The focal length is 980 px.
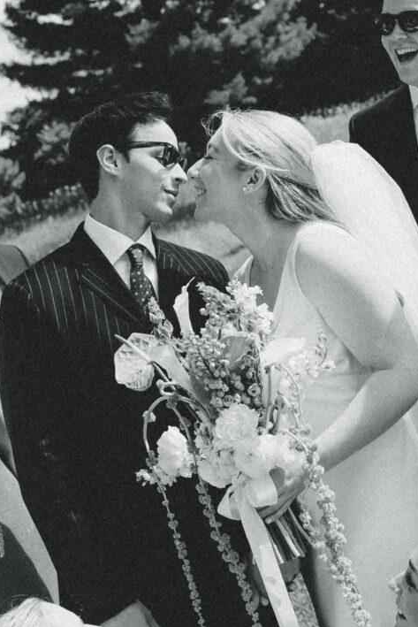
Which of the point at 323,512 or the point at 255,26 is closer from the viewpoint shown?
the point at 323,512

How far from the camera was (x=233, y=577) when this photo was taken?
10.7 ft

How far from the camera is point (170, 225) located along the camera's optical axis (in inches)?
234

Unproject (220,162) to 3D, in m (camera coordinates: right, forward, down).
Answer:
(0.04, 3.48, -0.53)

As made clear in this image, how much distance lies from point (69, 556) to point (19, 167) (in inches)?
149

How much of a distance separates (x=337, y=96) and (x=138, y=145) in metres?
3.10

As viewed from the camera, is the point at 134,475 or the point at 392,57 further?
the point at 392,57

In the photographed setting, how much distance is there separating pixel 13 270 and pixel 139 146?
142 centimetres

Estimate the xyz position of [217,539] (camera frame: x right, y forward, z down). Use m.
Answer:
(0.03, 2.89, 0.67)

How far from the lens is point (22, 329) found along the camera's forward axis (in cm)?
327

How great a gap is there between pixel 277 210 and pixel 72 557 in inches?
54.0

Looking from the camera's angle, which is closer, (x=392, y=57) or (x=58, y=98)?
(x=392, y=57)

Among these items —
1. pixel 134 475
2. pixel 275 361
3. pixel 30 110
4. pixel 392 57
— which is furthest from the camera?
pixel 30 110

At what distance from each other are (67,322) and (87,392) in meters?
0.24

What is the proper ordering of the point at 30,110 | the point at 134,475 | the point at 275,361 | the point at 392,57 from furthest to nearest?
1. the point at 30,110
2. the point at 392,57
3. the point at 134,475
4. the point at 275,361

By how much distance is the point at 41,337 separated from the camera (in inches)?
128

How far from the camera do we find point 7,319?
3.30 m

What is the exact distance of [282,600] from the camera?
294cm

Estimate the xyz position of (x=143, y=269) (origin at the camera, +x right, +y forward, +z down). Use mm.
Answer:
(-232, 3480, -157)

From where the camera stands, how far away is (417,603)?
8.82ft

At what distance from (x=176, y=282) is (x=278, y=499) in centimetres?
98

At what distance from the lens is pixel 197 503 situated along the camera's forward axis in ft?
10.8

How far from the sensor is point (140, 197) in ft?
11.7
